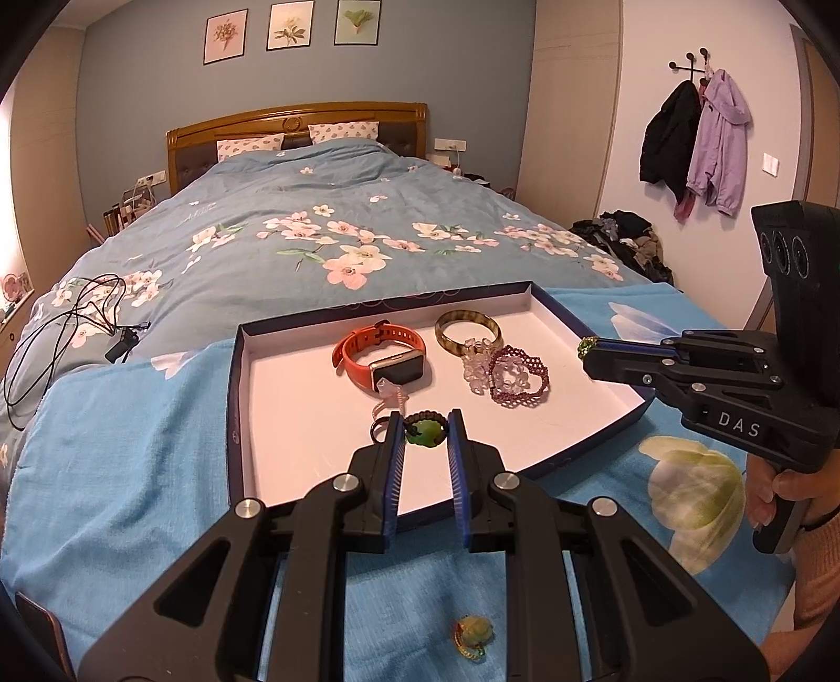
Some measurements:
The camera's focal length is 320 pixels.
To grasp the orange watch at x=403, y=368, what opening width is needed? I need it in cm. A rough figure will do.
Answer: 7 cm.
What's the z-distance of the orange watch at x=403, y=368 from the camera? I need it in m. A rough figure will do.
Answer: 0.24 m.
